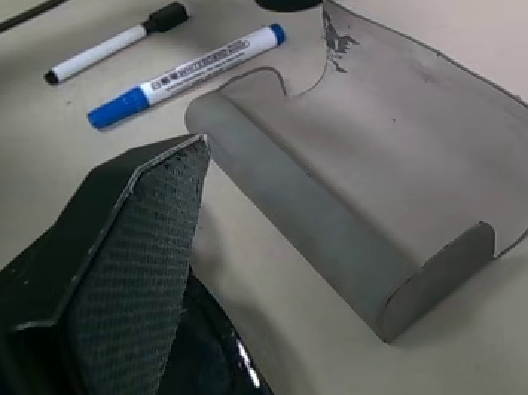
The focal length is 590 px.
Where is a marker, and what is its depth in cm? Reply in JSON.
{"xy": [194, 73], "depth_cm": 32.4}
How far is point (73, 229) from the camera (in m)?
0.07
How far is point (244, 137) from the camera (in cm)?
26.5
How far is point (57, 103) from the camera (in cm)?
32.8
